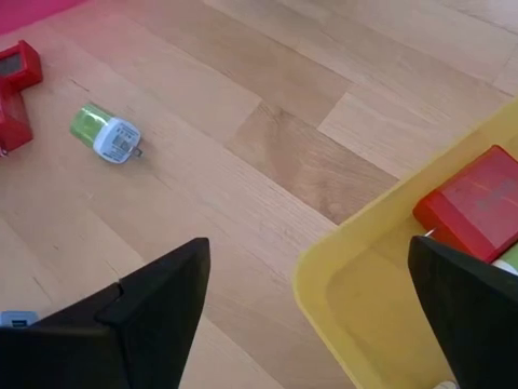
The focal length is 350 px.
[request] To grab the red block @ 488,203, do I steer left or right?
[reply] right
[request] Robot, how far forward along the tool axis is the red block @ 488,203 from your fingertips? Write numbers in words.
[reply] seven centimetres
